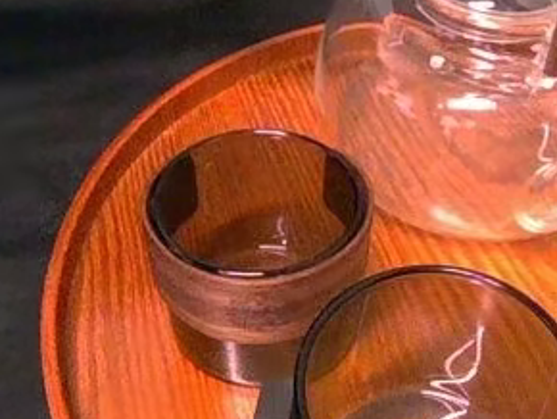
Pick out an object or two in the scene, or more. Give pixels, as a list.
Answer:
- glass (436,400)

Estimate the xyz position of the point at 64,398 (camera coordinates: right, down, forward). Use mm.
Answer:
(-65, 58, 249)

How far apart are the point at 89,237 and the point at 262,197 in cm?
7.5

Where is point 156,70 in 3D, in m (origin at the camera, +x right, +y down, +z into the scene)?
(-0.061, -0.072, 0.403)

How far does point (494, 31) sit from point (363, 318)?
124 mm

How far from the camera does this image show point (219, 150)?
267mm

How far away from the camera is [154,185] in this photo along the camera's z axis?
24.7 cm

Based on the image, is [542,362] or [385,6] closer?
[542,362]

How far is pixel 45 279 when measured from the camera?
305mm

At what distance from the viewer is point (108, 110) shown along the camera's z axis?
14.95 inches

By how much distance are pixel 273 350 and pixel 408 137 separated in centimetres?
9.2

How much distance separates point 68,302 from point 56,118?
0.12 meters

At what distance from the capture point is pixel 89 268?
0.30 meters

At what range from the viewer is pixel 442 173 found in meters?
0.28

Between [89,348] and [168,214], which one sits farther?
[89,348]

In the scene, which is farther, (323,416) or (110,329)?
(110,329)

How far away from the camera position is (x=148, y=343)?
0.909 feet

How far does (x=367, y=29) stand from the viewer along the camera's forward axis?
0.29 meters
